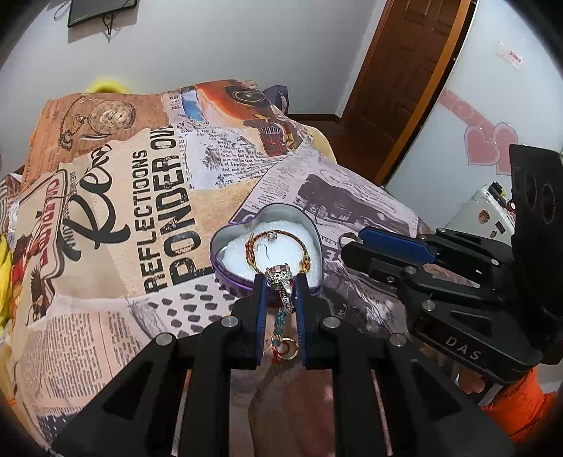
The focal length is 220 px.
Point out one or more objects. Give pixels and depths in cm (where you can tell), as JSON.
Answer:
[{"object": "gold ring", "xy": [287, 348]}, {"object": "wooden door", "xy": [401, 81], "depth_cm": 130.3}, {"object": "printed newspaper-pattern cloth", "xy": [141, 197], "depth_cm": 22.3}, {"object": "beaded bracelet", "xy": [282, 237]}, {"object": "silver ornate ring", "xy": [280, 278]}, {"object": "purple heart-shaped tin", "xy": [225, 243], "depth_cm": 18.9}]

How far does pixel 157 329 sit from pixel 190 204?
0.14 m

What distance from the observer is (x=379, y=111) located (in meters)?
1.62

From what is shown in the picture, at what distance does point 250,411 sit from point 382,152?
2066mm

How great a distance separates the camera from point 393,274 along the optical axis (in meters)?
0.11

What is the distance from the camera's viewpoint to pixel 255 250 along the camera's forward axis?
191 millimetres

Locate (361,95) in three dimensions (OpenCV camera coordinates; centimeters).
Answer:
(75.6, -125.9, 169.0)

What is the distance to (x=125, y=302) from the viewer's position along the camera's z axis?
0.14m

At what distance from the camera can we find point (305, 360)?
6.8 centimetres

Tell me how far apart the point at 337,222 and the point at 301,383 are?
184 millimetres

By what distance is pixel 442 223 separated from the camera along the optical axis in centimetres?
95.0

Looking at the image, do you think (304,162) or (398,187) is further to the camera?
(398,187)

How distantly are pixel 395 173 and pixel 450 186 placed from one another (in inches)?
14.57

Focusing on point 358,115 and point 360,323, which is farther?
point 358,115

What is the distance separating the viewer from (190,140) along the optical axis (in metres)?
0.30

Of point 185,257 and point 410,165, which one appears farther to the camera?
point 410,165

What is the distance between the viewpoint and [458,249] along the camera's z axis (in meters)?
0.12

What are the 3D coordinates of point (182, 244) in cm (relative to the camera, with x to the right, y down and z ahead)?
(-10.3, 1.8, 20.6)
